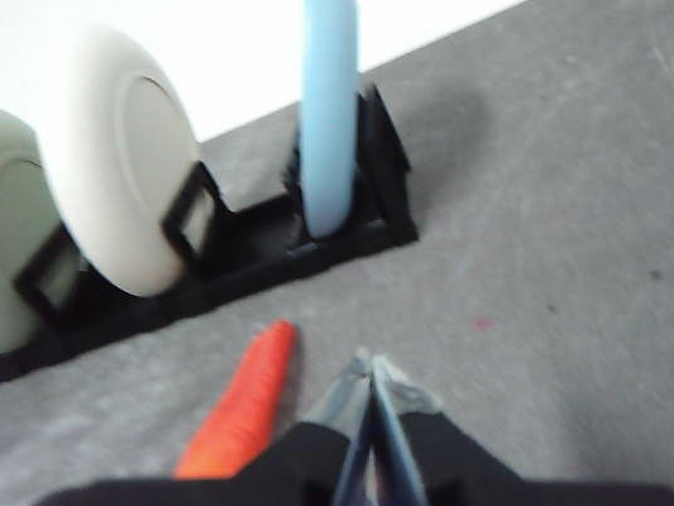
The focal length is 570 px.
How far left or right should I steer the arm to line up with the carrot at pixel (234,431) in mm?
Left by 68 mm
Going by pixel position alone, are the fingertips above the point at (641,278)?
No
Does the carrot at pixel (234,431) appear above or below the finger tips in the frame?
Below
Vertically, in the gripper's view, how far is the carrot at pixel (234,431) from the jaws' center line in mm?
Down by 110 mm
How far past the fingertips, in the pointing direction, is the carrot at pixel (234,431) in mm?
118 mm
